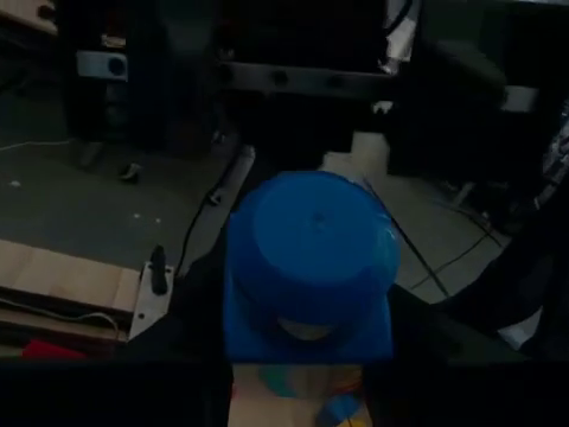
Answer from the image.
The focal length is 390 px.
The direct distance between the surface at (x=12, y=46) and the surface at (x=115, y=50) works out to 158.3 inches.
The distance of the surface at (x=139, y=30) from the surface at (x=80, y=65) is about 1.3 inches.
The depth at the surface at (x=21, y=177) is 80.5 inches.
The segment joining the surface at (x=359, y=351) and the surface at (x=339, y=199) has a length of 1.1 inches.
Between the surface at (x=359, y=351) and the surface at (x=12, y=46), the one more in the foreground is the surface at (x=359, y=351).
In this image, the depth of the surface at (x=339, y=199) is roughly 2.4 inches.
The z-distance from the camera to the surface at (x=115, y=50) is 5.7 inches.
